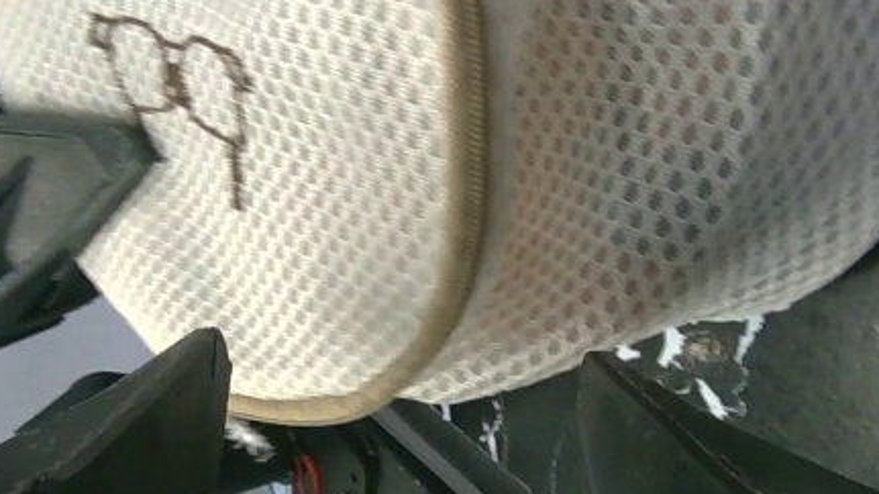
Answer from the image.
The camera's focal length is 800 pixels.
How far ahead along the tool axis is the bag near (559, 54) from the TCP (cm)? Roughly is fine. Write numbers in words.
three centimetres
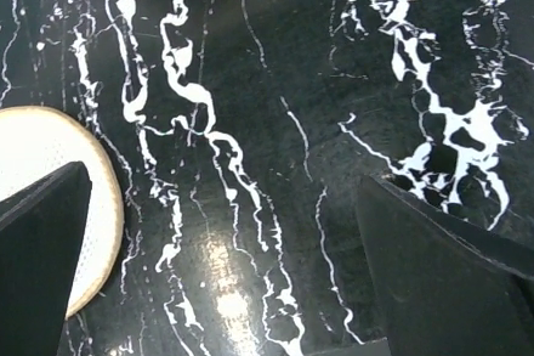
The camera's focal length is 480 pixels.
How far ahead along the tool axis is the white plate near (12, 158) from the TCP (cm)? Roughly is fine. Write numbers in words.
twelve centimetres
